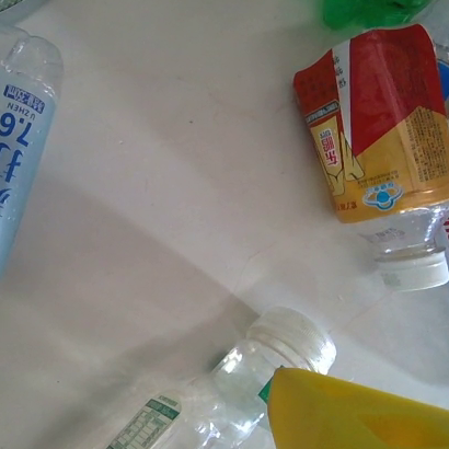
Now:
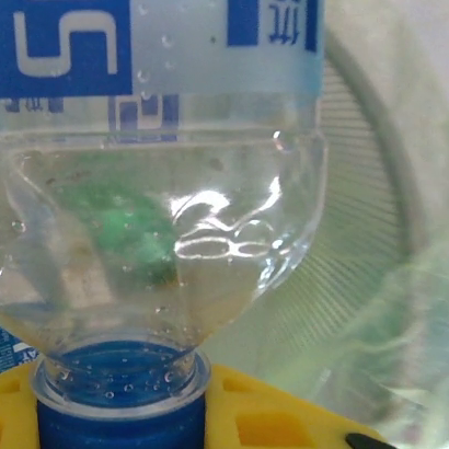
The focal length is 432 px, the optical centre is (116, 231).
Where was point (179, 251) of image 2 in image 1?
moved
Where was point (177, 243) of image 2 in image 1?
moved
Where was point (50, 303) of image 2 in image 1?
moved
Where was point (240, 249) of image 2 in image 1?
moved
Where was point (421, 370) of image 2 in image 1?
out of view
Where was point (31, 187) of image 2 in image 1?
moved
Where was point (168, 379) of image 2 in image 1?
moved
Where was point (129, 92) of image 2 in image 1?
moved
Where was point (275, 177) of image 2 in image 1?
moved
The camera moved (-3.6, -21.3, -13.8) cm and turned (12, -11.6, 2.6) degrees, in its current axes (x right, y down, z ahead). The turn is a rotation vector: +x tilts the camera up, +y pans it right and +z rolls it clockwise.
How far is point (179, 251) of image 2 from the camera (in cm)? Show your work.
Same point in image 1: it moved, so can't triangulate
Depth ≈ 6.2 cm
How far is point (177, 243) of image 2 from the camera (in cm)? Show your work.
Same point in image 1: it moved, so can't triangulate
Depth ≈ 6.2 cm
